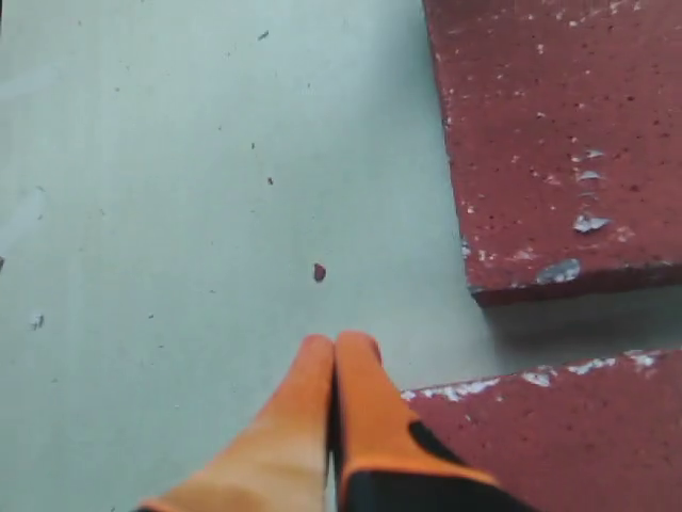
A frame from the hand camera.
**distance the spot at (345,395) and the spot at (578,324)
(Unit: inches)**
~6 in.

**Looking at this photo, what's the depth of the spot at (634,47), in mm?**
~196 mm.

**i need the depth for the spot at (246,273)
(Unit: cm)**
~28 cm.

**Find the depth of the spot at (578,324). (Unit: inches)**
~8 in.

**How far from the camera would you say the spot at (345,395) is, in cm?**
~9 cm.

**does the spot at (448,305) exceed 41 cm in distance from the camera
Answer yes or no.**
No.

